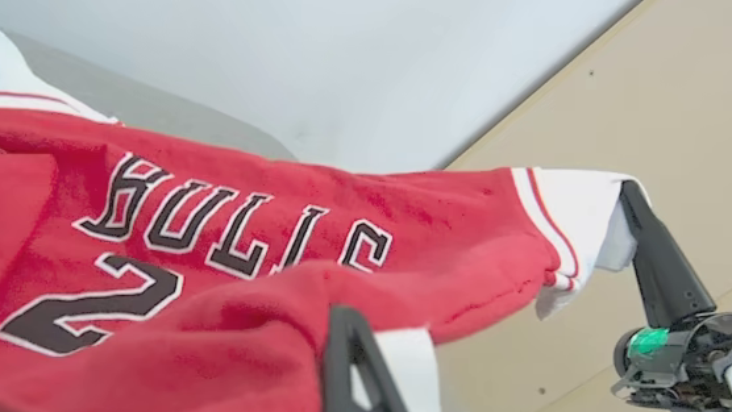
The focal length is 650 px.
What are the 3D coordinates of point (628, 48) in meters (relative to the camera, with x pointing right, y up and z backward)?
(0.529, 0.318, -1.369)

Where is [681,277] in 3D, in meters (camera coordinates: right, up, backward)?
(0.168, -0.038, -0.360)

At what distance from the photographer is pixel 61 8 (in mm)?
688

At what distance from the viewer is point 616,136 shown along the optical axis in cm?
139.1

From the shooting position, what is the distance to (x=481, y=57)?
1.304 m

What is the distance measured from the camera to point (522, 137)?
4.850ft

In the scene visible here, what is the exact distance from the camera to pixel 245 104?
1009 millimetres

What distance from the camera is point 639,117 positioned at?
1.370m

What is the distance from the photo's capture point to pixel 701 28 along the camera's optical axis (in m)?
1.308

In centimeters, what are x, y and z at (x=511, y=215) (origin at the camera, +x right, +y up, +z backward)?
(7.1, -0.5, -32.4)

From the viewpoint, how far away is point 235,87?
96.3 centimetres

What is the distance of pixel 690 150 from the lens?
1335mm
